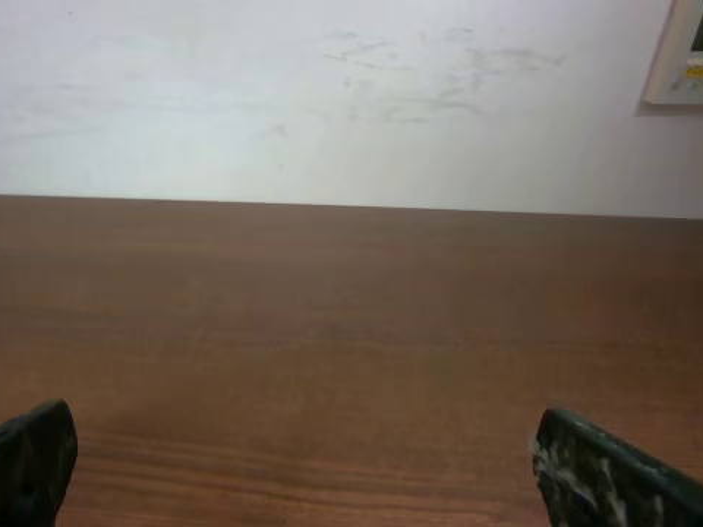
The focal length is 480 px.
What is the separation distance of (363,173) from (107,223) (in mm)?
327

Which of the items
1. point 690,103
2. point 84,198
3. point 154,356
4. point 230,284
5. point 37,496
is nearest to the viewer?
point 37,496

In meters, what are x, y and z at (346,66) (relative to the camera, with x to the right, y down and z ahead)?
(-0.007, -0.228, 0.549)

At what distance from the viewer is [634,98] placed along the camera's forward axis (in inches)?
22.49

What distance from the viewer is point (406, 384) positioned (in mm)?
352

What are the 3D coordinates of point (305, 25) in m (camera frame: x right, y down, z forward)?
(-0.053, -0.267, 0.527)

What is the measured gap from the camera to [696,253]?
21.99 inches

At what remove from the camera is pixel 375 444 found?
0.304 meters

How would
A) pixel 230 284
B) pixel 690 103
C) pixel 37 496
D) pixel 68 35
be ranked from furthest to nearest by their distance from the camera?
pixel 690 103 > pixel 68 35 > pixel 230 284 > pixel 37 496

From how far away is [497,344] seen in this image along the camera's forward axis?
39.9cm

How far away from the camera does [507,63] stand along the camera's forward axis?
0.550 m

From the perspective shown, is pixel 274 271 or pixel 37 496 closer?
pixel 37 496

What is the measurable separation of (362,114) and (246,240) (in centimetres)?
20.7

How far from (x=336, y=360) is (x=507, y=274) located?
0.223 metres

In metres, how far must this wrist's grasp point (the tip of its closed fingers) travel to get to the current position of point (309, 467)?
0.211

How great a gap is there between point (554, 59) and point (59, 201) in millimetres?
643

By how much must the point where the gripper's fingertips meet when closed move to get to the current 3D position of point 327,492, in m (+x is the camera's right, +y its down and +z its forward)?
(-0.005, 0.097, 0.177)

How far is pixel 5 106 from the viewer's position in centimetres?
56.4

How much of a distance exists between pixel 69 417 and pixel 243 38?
535 mm

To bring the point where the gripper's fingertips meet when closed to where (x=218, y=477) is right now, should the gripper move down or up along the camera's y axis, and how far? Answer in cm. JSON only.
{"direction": "down", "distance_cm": 9.2}

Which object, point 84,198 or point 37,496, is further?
point 84,198

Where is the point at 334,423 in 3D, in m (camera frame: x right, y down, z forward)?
(-0.012, 0.106, 0.316)

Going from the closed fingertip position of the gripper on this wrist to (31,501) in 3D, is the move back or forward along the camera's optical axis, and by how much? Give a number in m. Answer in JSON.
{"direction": "back", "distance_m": 0.019}

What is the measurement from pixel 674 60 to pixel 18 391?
2.304 ft

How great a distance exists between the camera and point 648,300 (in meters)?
0.469

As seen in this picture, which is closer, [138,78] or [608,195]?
[138,78]

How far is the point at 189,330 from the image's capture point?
391 mm
